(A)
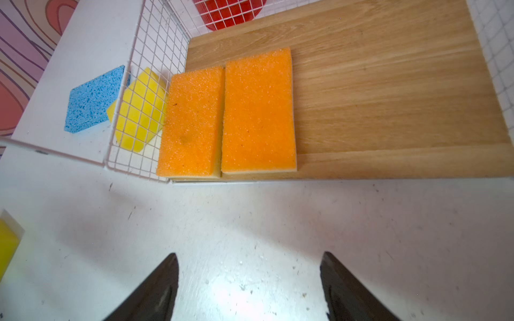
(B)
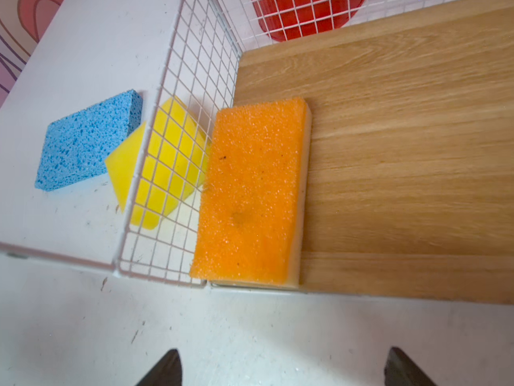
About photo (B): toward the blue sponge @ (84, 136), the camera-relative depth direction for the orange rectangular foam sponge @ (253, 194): farther
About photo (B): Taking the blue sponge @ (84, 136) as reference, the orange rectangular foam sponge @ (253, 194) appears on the right side in the photo.
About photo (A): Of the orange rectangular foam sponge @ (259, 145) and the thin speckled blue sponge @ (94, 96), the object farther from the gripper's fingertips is the thin speckled blue sponge.
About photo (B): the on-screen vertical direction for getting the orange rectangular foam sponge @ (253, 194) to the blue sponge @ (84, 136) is up
